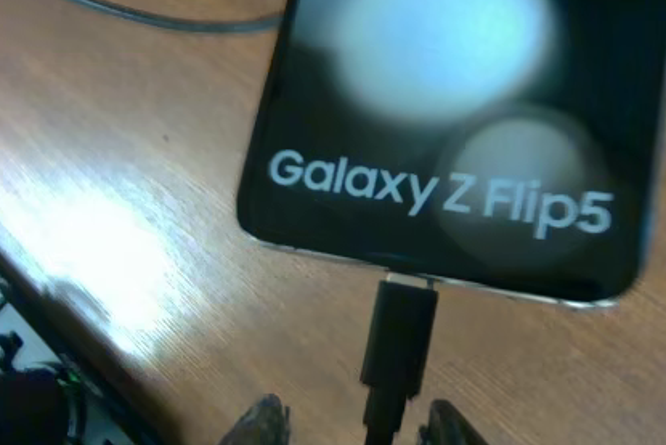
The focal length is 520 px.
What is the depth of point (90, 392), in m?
0.34
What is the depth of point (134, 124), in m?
0.40
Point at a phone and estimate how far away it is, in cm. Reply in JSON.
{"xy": [456, 143], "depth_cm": 8.9}
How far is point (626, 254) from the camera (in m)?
0.08
